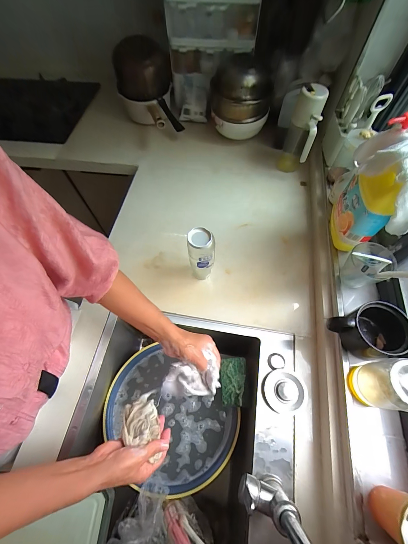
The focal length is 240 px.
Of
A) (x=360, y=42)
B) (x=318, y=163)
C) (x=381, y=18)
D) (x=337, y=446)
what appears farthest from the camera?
(x=318, y=163)

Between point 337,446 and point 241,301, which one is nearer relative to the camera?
point 337,446

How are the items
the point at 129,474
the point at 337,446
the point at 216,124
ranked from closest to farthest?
the point at 129,474 → the point at 337,446 → the point at 216,124

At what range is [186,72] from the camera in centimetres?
85.9

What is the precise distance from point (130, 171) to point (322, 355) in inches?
32.94

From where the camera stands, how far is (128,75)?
0.87 meters

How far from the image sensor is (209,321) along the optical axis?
0.58 metres

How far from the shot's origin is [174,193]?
77.2 cm

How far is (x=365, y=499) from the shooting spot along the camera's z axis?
372 millimetres

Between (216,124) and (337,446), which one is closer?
(337,446)

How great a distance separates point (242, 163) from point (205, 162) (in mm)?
132

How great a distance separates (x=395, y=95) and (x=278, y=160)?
33.5cm

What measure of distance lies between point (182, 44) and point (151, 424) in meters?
1.12

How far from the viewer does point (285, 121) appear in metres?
0.77

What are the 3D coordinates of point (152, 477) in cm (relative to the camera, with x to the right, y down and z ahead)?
(-11.2, 44.9, 51.2)

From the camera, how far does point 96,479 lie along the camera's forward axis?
339mm

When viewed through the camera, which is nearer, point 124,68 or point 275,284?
point 275,284

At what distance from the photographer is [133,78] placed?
2.804 feet

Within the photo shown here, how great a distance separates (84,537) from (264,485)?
12.50 inches

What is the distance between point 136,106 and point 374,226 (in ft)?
2.91

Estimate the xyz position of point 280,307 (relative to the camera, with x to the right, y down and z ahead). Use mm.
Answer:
(186, 87, 575)

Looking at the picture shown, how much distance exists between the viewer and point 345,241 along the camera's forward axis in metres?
0.54

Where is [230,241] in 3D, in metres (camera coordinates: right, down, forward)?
(0.076, -0.088, 0.683)
